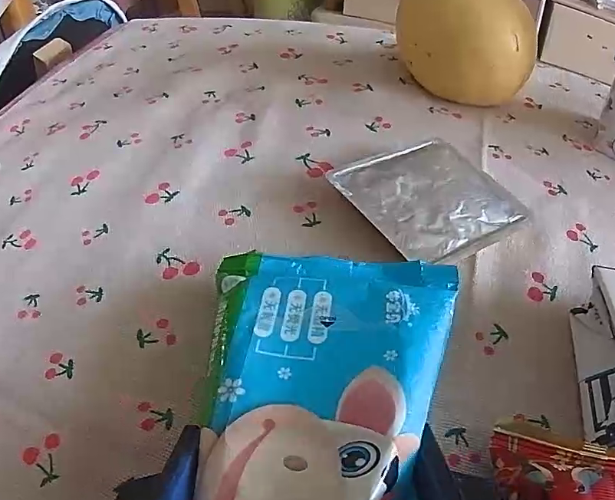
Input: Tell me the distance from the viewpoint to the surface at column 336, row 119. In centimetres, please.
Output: 23.3 centimetres
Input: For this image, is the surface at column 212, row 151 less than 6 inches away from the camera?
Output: no
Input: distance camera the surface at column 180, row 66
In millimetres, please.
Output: 283 millimetres
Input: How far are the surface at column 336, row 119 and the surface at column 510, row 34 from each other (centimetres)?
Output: 10.2 centimetres
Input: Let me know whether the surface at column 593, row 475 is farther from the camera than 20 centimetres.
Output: no
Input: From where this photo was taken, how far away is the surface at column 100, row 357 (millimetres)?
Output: 140 millimetres
